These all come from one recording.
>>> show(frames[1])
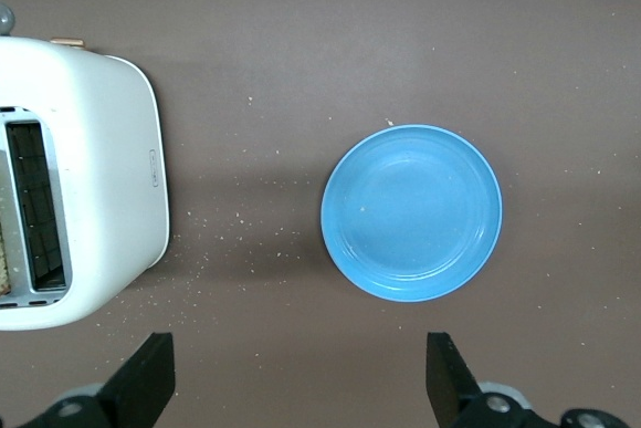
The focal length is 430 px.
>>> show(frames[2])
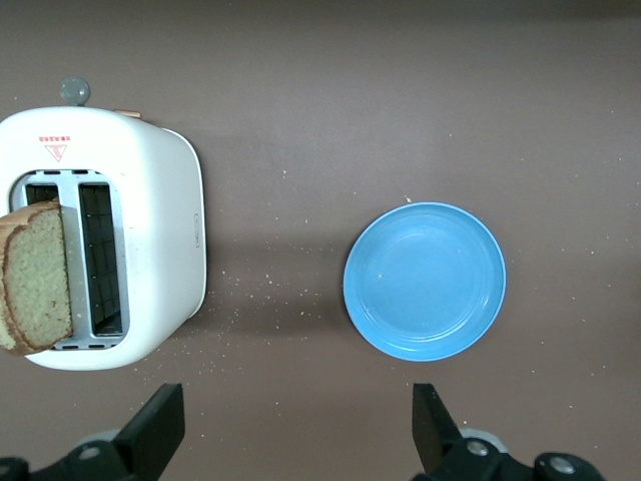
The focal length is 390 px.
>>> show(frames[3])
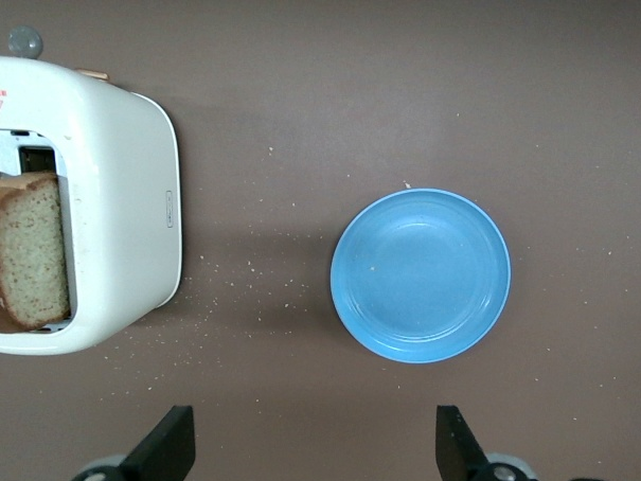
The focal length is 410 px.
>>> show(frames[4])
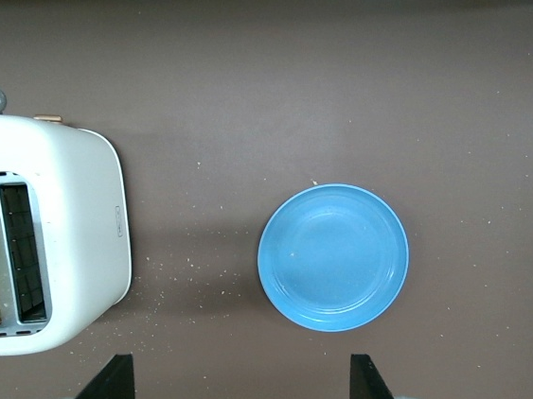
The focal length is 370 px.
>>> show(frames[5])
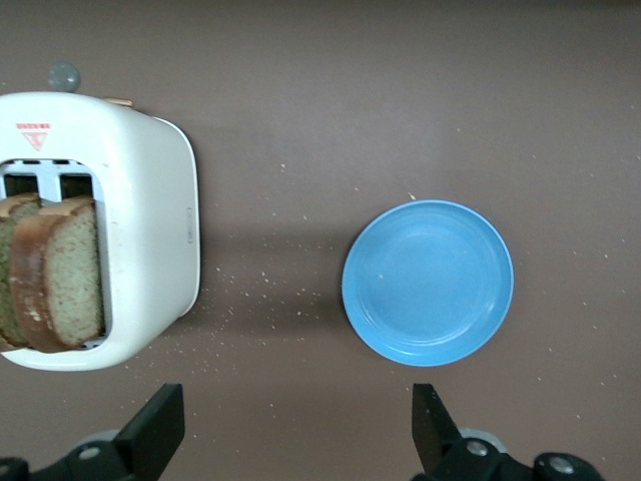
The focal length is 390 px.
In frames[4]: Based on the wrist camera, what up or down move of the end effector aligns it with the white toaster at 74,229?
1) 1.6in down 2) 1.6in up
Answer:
2) 1.6in up
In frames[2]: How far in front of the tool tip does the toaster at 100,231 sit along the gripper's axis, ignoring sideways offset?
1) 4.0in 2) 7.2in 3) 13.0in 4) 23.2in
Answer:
2) 7.2in
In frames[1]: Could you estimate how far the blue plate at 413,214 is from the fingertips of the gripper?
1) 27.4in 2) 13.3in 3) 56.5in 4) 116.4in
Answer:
2) 13.3in
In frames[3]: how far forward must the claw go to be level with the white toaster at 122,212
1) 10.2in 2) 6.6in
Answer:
2) 6.6in
